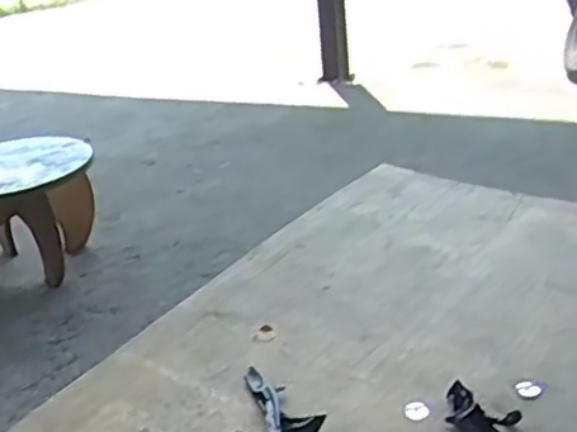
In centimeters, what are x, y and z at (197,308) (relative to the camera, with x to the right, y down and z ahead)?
(-17.2, 17.4, 149.0)

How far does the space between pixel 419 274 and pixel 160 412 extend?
0.61 meters

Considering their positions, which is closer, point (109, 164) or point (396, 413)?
point (396, 413)

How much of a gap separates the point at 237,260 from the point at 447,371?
516 mm

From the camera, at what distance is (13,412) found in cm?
131.1

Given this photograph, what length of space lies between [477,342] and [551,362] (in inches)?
4.61

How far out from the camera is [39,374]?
1407 mm

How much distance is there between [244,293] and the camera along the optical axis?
1513mm

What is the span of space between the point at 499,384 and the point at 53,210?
1.01 metres

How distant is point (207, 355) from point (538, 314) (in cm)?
57.4

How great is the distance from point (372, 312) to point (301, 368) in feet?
0.68

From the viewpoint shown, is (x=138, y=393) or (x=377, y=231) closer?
(x=138, y=393)

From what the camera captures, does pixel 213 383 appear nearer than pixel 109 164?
Yes

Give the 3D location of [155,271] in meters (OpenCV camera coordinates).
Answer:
(-0.290, 0.122, 1.723)

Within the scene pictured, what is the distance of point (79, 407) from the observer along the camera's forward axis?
50.97 inches

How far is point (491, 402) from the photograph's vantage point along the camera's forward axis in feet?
4.04

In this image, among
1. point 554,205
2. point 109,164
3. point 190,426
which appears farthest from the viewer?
point 109,164

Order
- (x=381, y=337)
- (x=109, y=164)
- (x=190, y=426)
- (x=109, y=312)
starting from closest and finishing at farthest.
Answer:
(x=190, y=426) → (x=381, y=337) → (x=109, y=312) → (x=109, y=164)

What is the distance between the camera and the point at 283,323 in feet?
4.87

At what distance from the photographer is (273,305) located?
151.1cm

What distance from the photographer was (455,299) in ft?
4.76

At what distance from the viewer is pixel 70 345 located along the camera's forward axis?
4.883 ft

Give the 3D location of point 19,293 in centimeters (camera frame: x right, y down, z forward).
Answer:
(-59.2, 17.0, 172.9)
